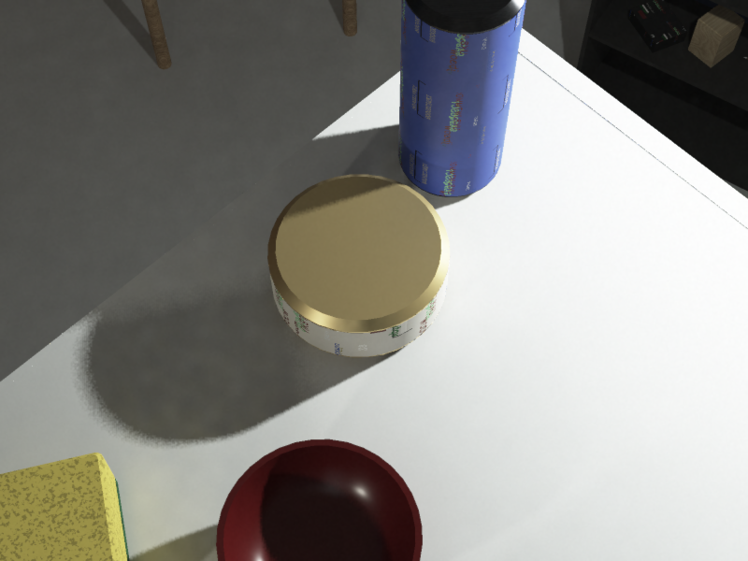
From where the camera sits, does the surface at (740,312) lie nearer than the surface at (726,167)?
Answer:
yes
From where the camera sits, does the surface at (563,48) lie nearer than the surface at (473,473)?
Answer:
no
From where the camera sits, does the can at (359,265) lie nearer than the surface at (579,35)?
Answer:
yes
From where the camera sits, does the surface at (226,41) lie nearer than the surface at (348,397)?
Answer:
no
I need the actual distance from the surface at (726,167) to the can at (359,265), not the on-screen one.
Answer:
roughly 1.88 m
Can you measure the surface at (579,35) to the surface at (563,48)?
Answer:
roughly 0.05 m
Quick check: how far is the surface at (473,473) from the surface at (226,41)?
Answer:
roughly 2.03 m
